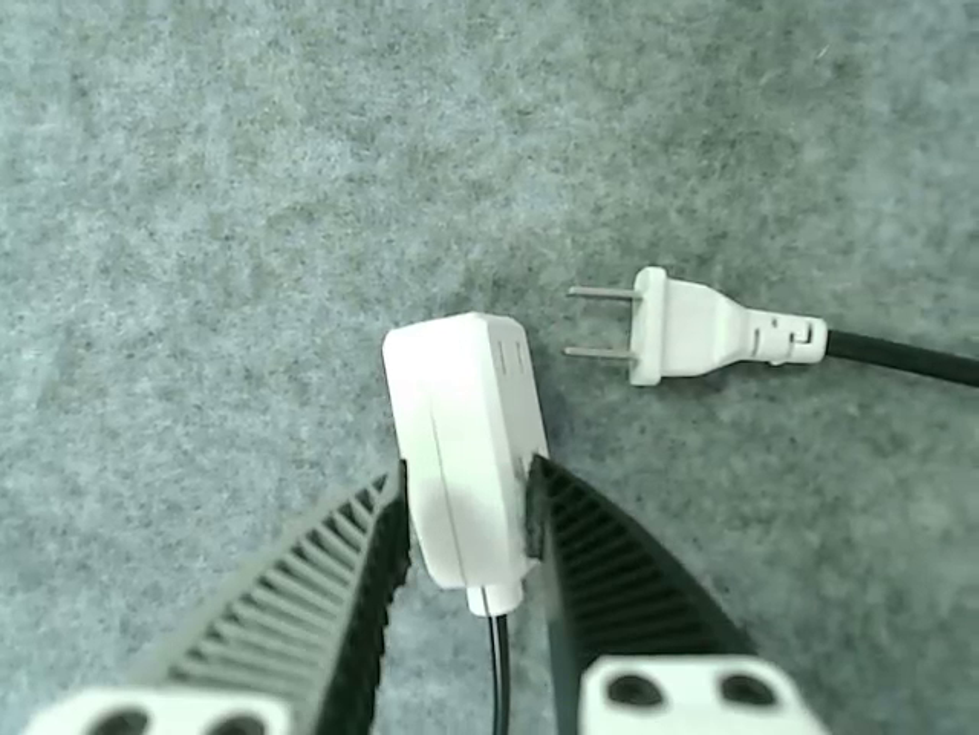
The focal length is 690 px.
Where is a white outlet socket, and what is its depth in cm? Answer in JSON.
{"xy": [461, 414], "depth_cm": 12.6}
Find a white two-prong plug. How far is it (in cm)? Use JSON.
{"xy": [687, 326], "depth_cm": 13.9}
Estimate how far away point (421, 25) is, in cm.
15.6
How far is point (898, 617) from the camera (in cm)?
14.6
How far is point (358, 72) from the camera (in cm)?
15.6
